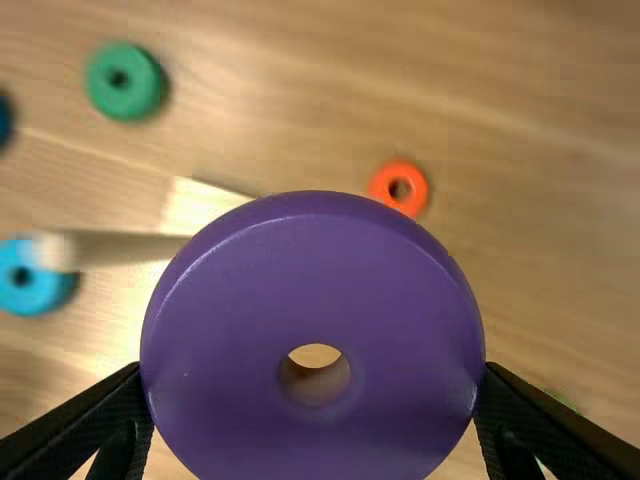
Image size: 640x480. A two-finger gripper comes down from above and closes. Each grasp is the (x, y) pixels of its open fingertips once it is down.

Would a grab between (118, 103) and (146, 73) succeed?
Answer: No

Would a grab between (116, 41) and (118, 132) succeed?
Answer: Yes

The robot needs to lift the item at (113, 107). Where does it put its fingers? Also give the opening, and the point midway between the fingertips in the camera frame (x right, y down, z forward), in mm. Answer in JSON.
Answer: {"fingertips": [[99, 126], [160, 43]], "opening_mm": 79, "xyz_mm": [-141, -120, 295]}

